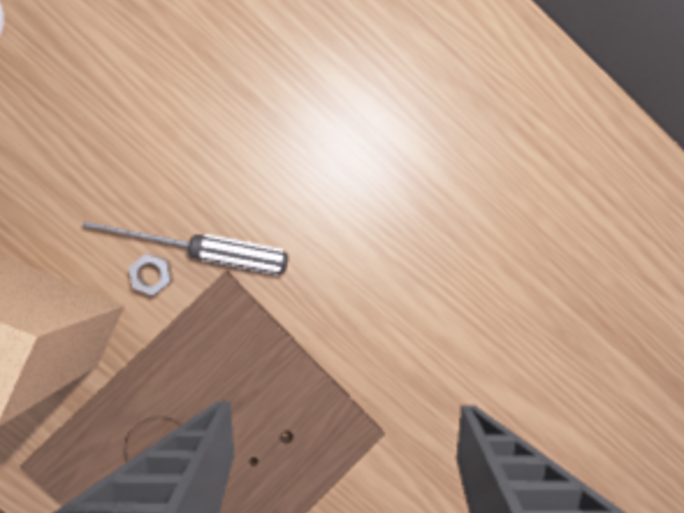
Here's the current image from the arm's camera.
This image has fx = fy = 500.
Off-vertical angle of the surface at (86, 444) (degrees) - 90 deg
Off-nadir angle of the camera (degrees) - 6 deg
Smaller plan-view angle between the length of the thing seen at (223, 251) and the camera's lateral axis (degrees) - 11 deg
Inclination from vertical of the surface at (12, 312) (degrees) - 0 deg
